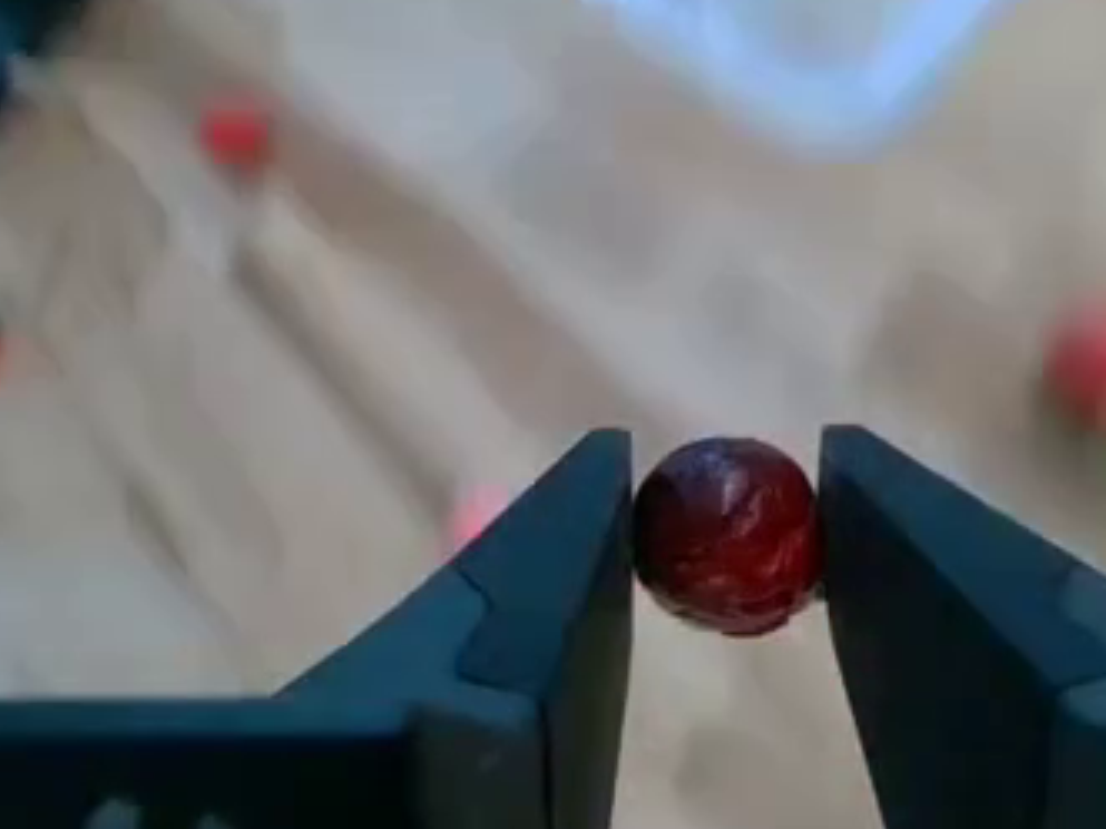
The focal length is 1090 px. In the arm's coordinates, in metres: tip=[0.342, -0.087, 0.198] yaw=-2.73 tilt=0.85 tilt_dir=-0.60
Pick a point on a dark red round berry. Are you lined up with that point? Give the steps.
Dark red round berry: pixel (723, 519)
Going straight down, the gripper lands at: (729, 478)
Error right in the picture ≈ 0.003 m
Error up in the picture ≈ -0.005 m
Picture right, in the arm's axes = (cos(yaw), sin(yaw)) = (cos(-2.73), sin(-2.73)) = (-0.916, -0.400)
Picture up, in the arm's axes = (-sin(yaw), cos(yaw)) = (0.400, -0.916)
Move = error right * picture right + error up * picture up = 0.003 * (-0.916, -0.400) + (-0.005) * (0.400, -0.916) = (-0.005, 0.003) m
New position = tip + move = (0.342, -0.087) + (-0.005, 0.003) = (0.337, -0.084) m
Length of the move = sqrt((-0.005)^2 + 0.003^2) = 0.006 m
Lined up (within 0.02 m)? 0.006 < 0.02, so yes
